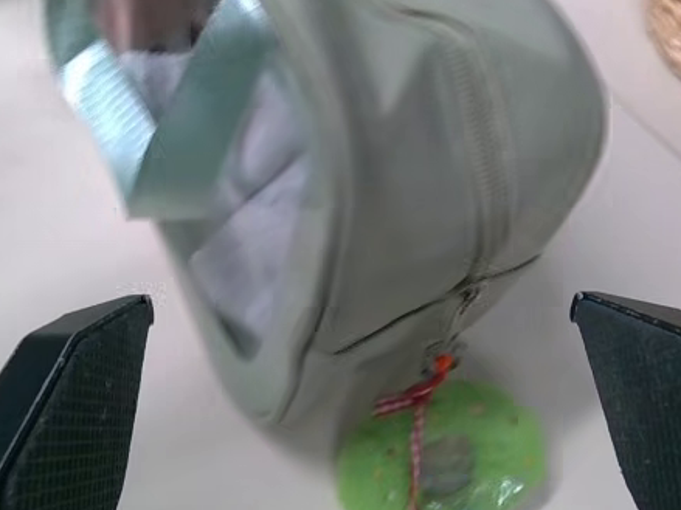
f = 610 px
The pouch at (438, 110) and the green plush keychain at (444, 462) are 14.3 centimeters apart.
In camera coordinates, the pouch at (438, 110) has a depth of 14.2 centimeters.
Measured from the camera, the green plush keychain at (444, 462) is 23.1 centimeters away.
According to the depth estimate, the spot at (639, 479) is 8.4 centimeters from the camera.
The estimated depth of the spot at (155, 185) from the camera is 18.7 centimeters.
